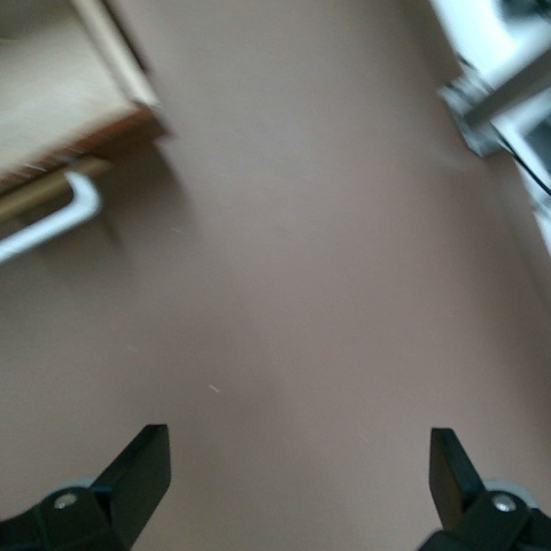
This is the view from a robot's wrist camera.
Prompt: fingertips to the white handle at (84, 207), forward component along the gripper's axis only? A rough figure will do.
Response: 203 millimetres.

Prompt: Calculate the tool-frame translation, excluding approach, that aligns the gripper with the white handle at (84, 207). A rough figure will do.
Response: 187 millimetres to the left / 93 millimetres up.

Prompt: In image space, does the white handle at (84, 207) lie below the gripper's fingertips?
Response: No.

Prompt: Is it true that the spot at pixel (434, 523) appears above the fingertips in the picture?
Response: No.

